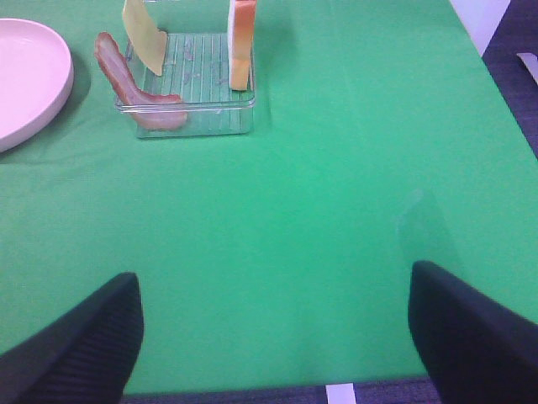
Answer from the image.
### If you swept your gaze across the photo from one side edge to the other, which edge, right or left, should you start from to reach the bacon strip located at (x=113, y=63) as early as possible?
left

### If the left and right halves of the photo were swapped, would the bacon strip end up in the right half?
yes

